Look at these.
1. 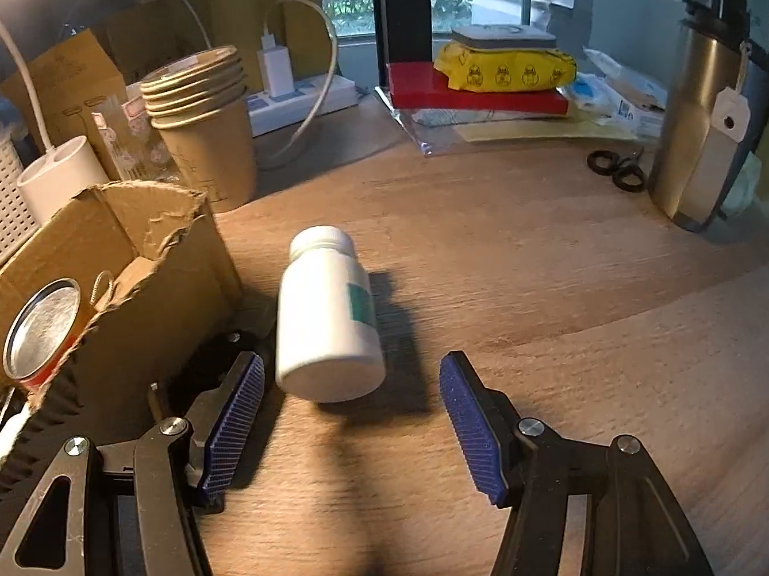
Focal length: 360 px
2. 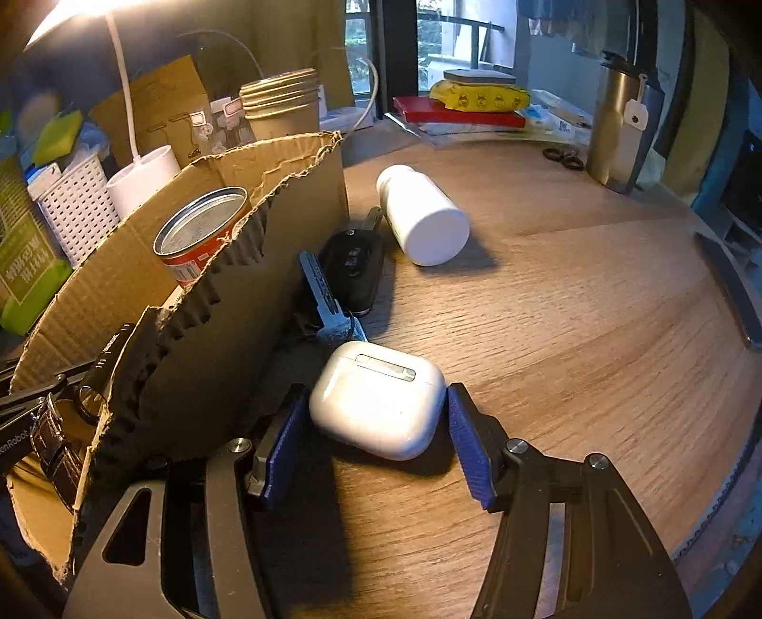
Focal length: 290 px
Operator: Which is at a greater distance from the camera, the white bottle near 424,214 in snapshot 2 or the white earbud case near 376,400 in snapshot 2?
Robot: My answer is the white bottle.
